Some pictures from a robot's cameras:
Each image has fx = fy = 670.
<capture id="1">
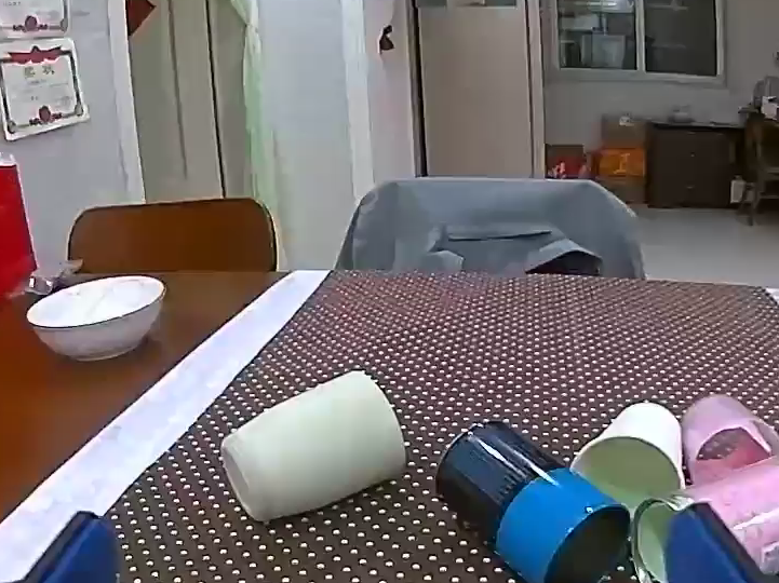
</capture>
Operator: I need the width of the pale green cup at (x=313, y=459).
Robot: 0.073 metres
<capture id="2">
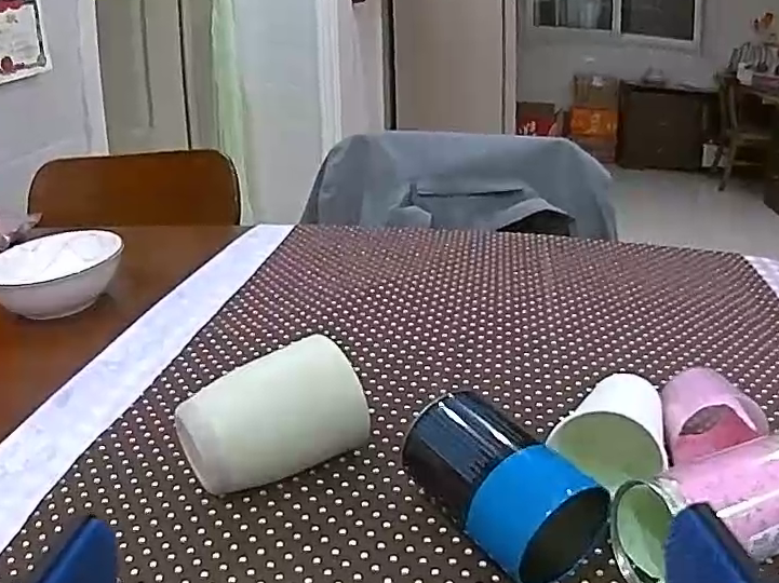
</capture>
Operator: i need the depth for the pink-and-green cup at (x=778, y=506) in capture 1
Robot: 0.303 metres
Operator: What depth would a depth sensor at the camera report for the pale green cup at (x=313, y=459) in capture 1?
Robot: 0.405 metres
